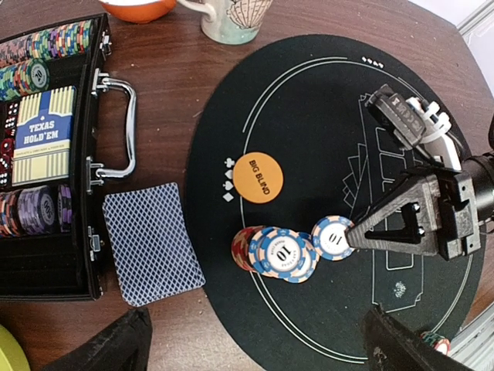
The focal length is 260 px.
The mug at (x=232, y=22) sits 28 centimetres from the gripper's fingertips.
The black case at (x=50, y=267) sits 20 centimetres from the gripper's fingertips.
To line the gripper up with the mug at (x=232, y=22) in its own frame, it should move 3 centimetres left and 15 centimetres up.
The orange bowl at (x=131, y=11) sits 30 centimetres from the gripper's fingertips.
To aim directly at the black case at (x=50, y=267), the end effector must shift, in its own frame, down.
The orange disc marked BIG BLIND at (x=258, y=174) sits 16 centimetres from the gripper's fingertips.
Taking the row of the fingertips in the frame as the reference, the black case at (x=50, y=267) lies above it.
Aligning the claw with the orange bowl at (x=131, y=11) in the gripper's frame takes 13 centimetres left and 17 centimetres up.
